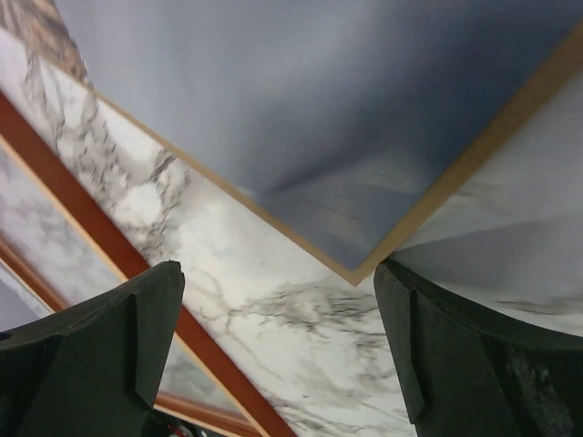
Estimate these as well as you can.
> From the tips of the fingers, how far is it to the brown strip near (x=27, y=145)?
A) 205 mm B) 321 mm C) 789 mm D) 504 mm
A
